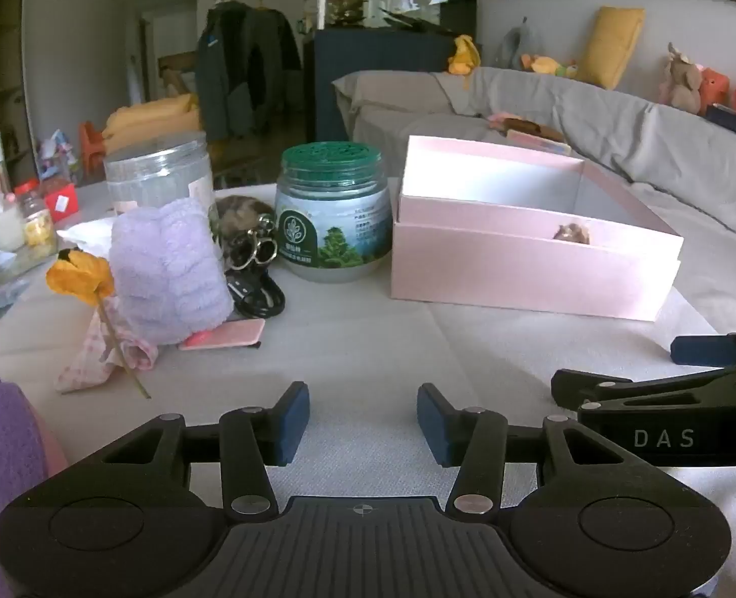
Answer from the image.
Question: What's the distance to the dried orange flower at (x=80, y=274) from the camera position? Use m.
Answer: 0.189 m

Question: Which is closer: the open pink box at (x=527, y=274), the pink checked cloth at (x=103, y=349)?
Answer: The pink checked cloth

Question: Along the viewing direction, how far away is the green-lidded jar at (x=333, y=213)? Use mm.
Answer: 221 mm

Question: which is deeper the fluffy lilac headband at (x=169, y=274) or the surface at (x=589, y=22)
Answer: The surface at (x=589, y=22)

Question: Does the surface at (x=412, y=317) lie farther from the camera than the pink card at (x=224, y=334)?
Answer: Yes

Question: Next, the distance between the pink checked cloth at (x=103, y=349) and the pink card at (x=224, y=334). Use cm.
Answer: 7.2 cm

